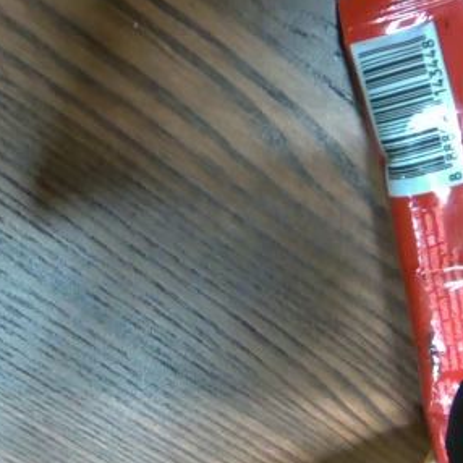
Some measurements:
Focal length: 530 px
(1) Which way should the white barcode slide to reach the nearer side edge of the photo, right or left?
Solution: right
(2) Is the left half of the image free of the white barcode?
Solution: yes
